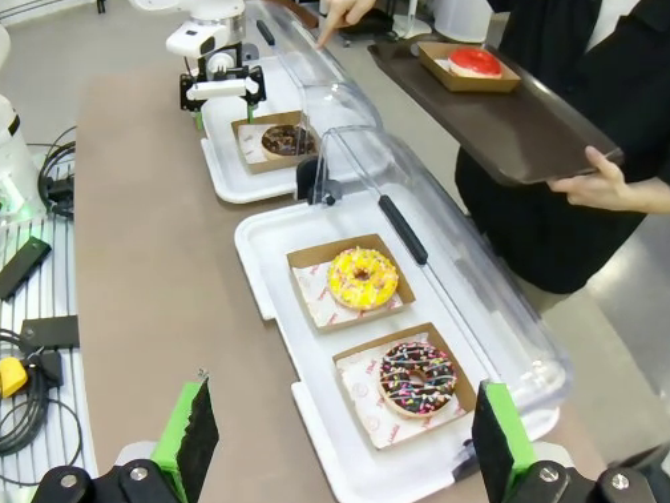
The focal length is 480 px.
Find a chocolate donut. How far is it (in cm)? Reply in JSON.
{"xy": [416, 371], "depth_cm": 55.1}
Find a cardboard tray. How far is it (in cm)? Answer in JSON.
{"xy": [307, 258], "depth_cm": 67.8}
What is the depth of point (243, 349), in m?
0.604
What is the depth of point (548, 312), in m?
1.792
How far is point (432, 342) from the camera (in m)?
0.587
